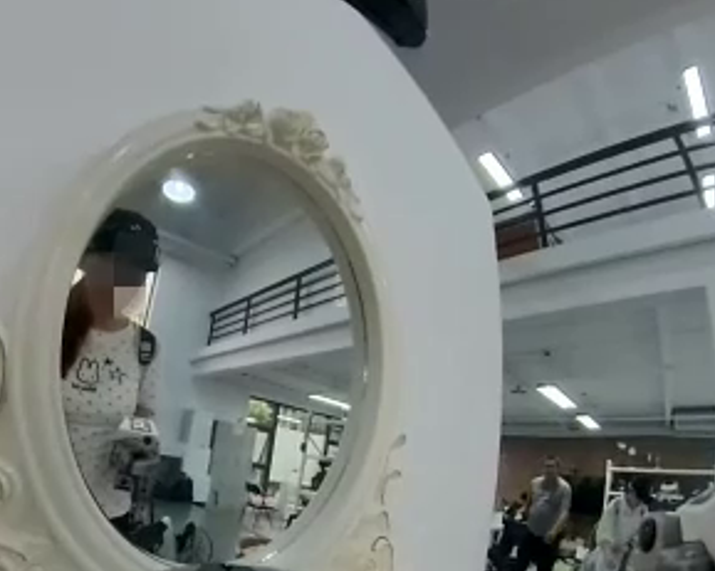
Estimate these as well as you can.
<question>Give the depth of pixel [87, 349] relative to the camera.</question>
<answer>29.5 centimetres.</answer>
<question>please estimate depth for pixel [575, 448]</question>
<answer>645.8 centimetres.</answer>
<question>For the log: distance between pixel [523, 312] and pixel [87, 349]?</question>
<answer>333.2 centimetres.</answer>
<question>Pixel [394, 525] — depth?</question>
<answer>56.2 centimetres.</answer>
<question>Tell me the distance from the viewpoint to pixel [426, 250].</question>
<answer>89.4 centimetres.</answer>
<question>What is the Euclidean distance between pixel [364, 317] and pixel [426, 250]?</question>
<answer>32.0 centimetres.</answer>
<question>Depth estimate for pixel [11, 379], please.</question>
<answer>21.8 centimetres.</answer>
